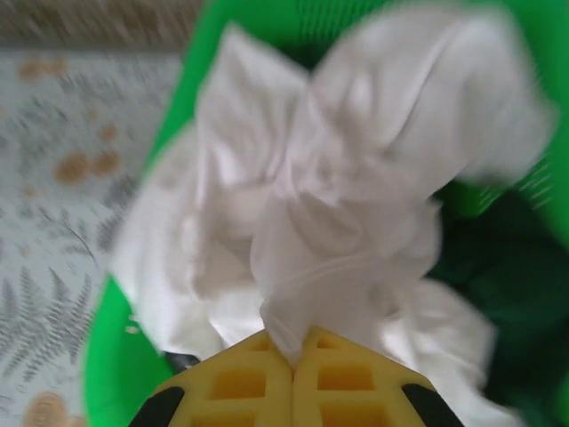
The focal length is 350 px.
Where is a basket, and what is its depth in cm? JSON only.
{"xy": [125, 369], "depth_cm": 20.5}
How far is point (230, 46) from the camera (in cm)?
24.1
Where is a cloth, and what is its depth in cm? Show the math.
Position in the image: (502, 258)
Edges: (499, 199), (499, 403)
Size in pixels = 403 − 199 = 204 px
Actual size ≈ 10.7 cm
Distance from the camera = focal length × actual size ÷ size in pixels = 350 × 10.7 ÷ 204 = 18.4 cm
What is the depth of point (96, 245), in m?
0.336
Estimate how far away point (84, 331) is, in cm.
30.7
